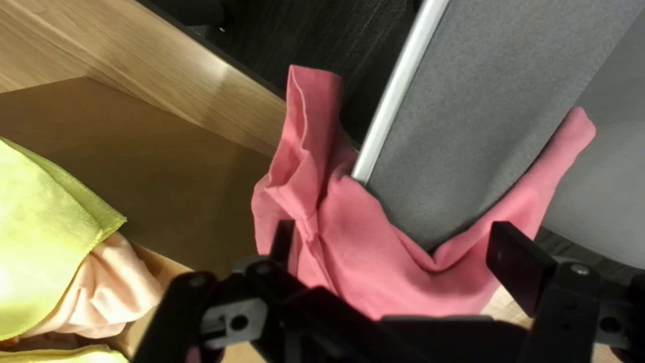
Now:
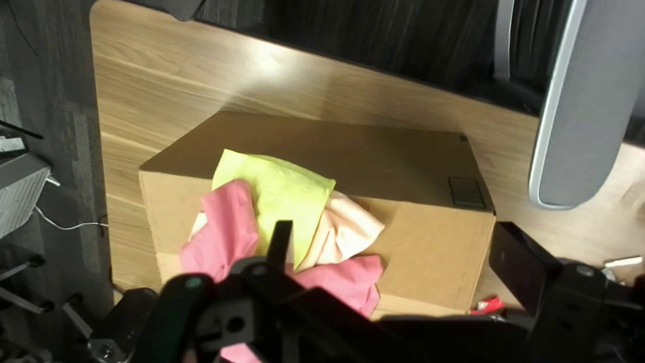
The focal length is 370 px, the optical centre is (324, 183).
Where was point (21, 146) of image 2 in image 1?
out of view
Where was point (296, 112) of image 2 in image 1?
[174, 108]
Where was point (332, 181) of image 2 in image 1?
[120, 219]
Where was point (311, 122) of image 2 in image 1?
[186, 125]
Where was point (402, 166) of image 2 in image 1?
[246, 219]
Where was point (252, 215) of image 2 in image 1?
out of view
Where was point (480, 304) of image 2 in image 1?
out of view
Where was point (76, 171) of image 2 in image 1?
out of view
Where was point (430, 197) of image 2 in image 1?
hidden
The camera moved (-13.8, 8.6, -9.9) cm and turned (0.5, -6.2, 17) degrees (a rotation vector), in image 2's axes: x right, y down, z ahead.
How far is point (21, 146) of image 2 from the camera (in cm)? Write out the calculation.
In image 1: out of view, so can't triangulate
Depth ≈ 180.4 cm
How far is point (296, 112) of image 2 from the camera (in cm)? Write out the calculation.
In image 1: (174, 108)
Lens distortion: small
With the camera's turn undone = (174, 108) rotated by (-0.5, 6.2, -17) degrees = (204, 154)
Shift in x = 204 - 296 = -92 px
Pixels from centre = 204 - 324 = -120 px
Depth = (focal length × move right - pixels from centre × move ahead) / shift = (370 × (-13.8) - (-120) × (-9.9)) / (-92) = (-5106 - 1188) / (-92) = -6294 / (-92) = 68.4 cm
